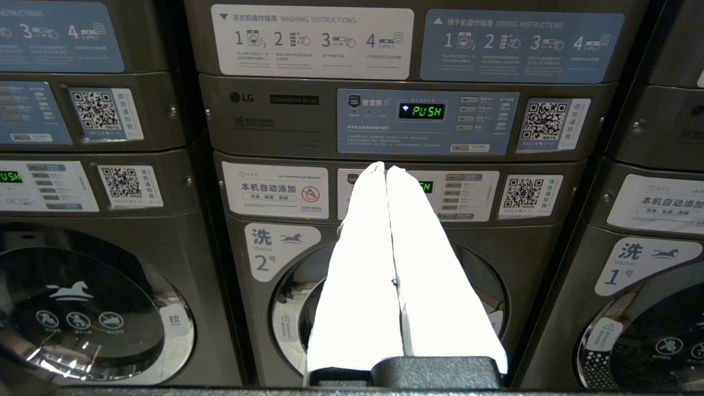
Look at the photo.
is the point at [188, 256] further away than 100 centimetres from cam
No.
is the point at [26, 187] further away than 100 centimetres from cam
No.
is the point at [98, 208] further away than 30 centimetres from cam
Yes.
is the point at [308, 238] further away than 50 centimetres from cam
Yes.
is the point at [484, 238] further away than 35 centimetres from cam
Yes.
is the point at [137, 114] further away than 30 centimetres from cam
Yes.
